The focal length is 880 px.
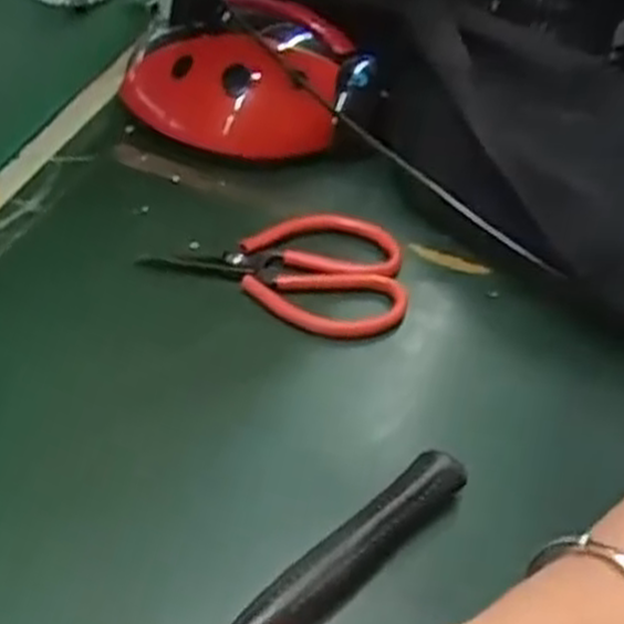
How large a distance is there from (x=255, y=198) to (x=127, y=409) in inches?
6.76

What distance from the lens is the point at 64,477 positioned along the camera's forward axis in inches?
16.56

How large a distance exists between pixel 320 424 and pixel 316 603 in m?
0.123

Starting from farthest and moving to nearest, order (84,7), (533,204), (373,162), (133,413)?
(84,7) > (373,162) > (533,204) > (133,413)

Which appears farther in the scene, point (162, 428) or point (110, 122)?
point (110, 122)

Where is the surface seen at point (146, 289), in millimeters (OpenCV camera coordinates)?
(-93, -13, 489)

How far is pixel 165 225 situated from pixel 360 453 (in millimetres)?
180

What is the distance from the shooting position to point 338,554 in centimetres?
36.9

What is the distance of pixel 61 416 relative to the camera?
429mm

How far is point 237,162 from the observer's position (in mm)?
562

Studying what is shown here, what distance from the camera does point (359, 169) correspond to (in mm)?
562

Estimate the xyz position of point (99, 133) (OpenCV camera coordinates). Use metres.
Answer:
(-0.153, -0.128, 0.624)

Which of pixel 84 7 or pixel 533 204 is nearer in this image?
pixel 533 204

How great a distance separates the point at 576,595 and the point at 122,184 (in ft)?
1.180

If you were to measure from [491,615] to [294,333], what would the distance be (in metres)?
0.205

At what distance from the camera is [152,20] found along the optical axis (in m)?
0.703

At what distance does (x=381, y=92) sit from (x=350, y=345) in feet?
0.589

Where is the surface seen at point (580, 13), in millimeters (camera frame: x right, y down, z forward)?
(188, -210, 656)

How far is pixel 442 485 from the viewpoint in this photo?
1.314 ft

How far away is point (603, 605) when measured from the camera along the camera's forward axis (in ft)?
1.029

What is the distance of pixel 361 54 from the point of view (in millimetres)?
572

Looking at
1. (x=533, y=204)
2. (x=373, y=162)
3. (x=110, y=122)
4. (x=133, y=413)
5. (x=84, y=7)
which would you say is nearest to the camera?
(x=133, y=413)

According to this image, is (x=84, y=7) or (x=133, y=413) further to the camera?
(x=84, y=7)
